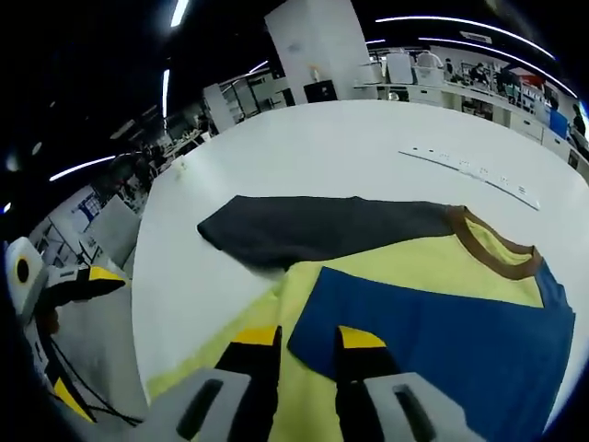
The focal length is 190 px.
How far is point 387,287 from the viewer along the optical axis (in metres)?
0.151

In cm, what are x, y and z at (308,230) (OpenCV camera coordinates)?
(0.5, -0.7, 22.7)

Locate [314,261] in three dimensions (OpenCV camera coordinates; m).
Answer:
(0.010, 0.024, 0.190)

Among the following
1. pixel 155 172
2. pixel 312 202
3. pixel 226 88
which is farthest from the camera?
pixel 226 88

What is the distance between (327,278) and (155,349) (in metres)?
0.238

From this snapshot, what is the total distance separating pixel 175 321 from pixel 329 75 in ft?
8.605

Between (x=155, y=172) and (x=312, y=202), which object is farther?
(x=155, y=172)

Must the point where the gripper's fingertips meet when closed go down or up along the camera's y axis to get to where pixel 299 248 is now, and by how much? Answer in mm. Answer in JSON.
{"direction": "up", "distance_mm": 43}

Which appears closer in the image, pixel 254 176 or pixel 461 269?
pixel 461 269

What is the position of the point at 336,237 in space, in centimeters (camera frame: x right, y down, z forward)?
(3.5, 0.0, 20.9)

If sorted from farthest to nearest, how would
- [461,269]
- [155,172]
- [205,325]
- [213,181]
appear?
[155,172]
[213,181]
[205,325]
[461,269]

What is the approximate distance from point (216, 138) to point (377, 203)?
1369mm

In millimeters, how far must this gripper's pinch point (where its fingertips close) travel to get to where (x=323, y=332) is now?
22

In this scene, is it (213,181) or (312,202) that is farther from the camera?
(213,181)

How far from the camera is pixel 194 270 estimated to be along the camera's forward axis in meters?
0.245

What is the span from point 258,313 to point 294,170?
28.1cm

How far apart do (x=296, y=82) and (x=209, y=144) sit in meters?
1.916

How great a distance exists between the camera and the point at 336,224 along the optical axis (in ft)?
0.730

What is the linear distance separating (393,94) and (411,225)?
296.1 cm

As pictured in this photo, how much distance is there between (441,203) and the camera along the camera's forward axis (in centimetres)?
20.5

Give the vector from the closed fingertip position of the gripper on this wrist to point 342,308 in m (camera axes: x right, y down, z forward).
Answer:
(0.020, 0.003, 0.021)

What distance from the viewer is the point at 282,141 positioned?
21.32 inches

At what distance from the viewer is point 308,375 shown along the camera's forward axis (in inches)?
4.75

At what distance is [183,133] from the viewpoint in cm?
427.2

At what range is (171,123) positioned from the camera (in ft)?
12.978

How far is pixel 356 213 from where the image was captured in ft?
0.741

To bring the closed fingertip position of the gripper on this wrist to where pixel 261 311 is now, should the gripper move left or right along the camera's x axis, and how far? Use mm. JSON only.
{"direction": "left", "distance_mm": 52}
